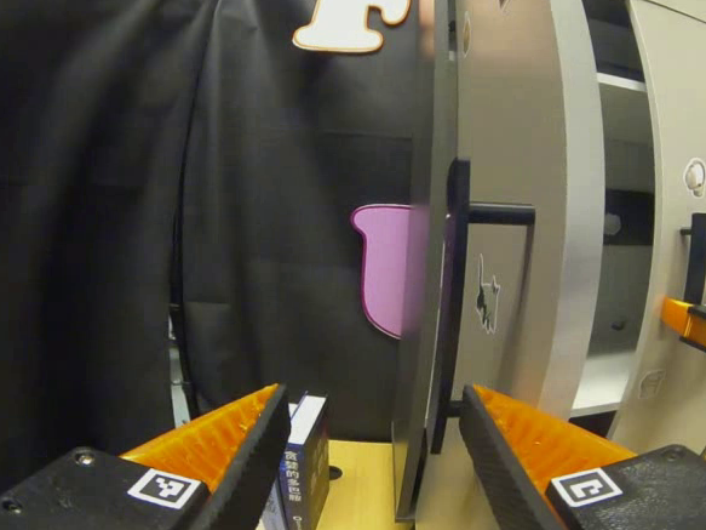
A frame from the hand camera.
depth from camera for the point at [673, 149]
291 millimetres.
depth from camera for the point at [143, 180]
582 millimetres.
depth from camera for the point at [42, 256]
410 millimetres.
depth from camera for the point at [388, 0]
563 millimetres.
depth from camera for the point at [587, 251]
105 millimetres.
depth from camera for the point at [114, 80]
449 millimetres.
